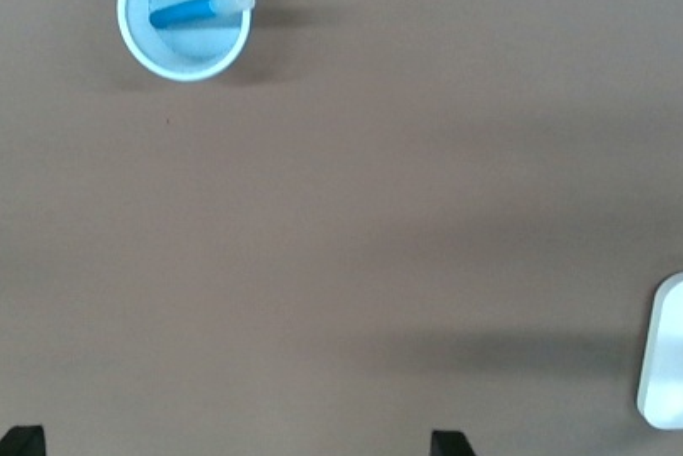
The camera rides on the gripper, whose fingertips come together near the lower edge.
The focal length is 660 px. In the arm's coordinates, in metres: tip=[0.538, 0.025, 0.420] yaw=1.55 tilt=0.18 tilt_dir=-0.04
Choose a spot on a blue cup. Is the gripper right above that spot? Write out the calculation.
Blue cup: pixel (182, 12)
Where the gripper would land: (270, 133)
Offset right in the picture ~ -0.065 m
Offset up in the picture ~ 0.103 m
Picture right, in the arm's axes = (cos(yaw), sin(yaw)) = (cos(1.55), sin(1.55)) = (0.021, 1.000)
Picture up, in the arm's axes = (-sin(yaw), cos(yaw)) = (-1.000, 0.021)
Move = offset right * picture right + offset up * picture up = -0.065 * (0.021, 1.000) + 0.103 * (-1.000, 0.021) = (-0.104, -0.063) m
Target = tip + move = (0.538, 0.025) + (-0.104, -0.063) = (0.434, -0.038) m
Length of the move = sqrt((-0.104)**2 + (-0.063)**2) = 0.122 m
Lined up (within 0.02 m)? 0.122 >= 0.02, so no
